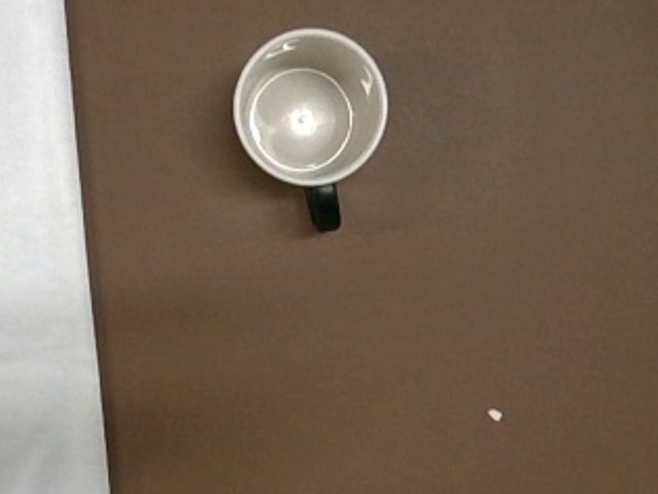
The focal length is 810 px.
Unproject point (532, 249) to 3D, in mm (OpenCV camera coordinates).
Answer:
(145, 2, 606)

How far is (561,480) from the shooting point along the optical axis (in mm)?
618

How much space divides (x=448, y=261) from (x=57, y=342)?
0.29m

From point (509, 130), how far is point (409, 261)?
11.7cm

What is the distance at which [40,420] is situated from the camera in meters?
0.58

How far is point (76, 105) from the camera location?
57.1 centimetres

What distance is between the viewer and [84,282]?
0.58 meters

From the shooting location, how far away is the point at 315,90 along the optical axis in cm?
58.3

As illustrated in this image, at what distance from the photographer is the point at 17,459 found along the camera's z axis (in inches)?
22.84

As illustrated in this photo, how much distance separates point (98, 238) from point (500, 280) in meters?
0.29

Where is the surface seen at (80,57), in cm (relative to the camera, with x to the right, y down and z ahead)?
(-17.9, -13.6, 56.9)

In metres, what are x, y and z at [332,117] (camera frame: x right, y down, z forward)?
(0.001, -0.091, 0.585)

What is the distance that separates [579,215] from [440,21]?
0.17m

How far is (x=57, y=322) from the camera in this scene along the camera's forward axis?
1.894 feet

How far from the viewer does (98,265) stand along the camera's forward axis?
1.900ft

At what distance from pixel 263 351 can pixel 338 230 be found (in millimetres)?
104

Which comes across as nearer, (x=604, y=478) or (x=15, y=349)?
(x=15, y=349)

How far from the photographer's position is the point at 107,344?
1.912 ft

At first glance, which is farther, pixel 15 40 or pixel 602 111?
pixel 602 111

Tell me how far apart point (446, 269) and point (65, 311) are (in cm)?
28.2
